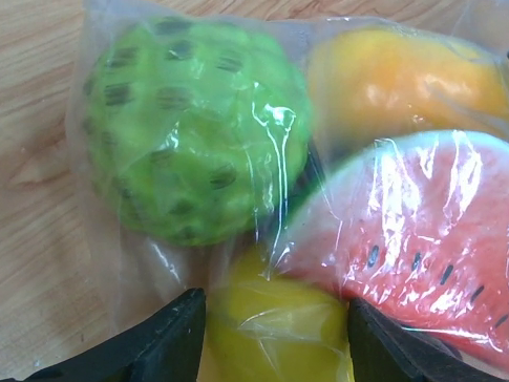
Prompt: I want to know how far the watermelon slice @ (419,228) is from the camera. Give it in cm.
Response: 14.4 centimetres

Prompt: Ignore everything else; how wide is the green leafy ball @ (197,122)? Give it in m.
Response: 0.069 metres

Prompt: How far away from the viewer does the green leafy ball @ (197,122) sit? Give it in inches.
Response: 4.6 inches

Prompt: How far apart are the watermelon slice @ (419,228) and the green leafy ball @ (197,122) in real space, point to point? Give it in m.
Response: 0.083 metres

